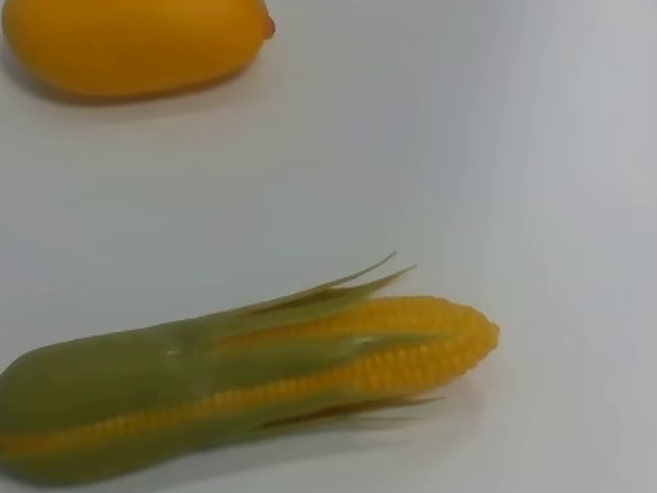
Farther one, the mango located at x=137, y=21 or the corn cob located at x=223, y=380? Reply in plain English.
The mango is the more distant one.
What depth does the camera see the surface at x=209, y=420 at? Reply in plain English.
I'd say 14.4 inches.
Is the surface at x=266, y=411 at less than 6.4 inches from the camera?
No.
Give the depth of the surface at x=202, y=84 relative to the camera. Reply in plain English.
Looks like 19.5 inches.
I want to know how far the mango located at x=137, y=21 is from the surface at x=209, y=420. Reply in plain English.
My estimate is 7.2 inches.
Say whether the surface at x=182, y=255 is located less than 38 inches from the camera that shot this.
Yes.
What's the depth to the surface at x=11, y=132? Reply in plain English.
Around 18.7 inches.
